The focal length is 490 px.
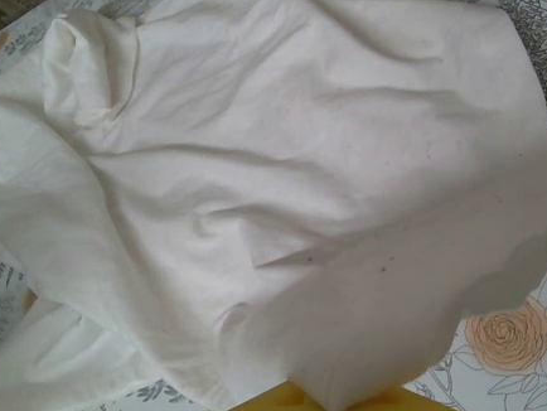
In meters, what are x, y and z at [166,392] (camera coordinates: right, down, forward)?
(-0.072, 0.129, 0.346)

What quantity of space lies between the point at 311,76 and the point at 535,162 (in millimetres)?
161

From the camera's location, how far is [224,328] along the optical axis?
0.317m

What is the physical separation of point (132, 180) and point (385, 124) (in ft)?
0.733

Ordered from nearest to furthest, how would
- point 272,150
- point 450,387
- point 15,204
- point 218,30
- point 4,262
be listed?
point 450,387, point 272,150, point 218,30, point 15,204, point 4,262

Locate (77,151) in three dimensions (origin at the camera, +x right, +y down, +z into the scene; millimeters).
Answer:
(-179, -49, 474)

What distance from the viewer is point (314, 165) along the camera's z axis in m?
0.319

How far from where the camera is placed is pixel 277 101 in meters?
0.353

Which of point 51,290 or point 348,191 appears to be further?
point 51,290

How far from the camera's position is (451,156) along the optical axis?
0.264 meters

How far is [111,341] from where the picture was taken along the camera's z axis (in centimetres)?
37.1

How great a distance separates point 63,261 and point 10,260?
0.138 meters

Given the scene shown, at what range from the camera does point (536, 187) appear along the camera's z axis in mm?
233

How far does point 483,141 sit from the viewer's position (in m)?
0.256

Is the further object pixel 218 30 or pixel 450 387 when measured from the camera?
pixel 218 30

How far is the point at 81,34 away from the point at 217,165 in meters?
0.198

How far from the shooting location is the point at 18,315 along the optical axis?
47.9cm
